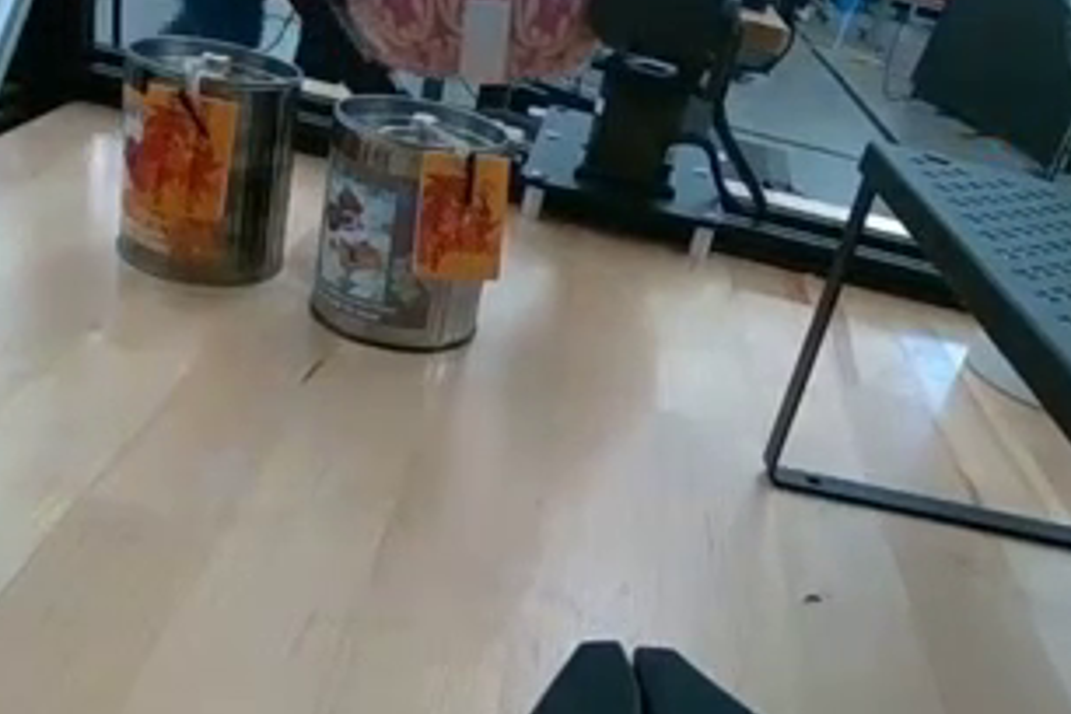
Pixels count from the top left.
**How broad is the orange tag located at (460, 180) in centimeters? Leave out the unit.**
3.5

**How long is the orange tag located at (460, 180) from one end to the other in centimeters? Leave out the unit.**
4.9

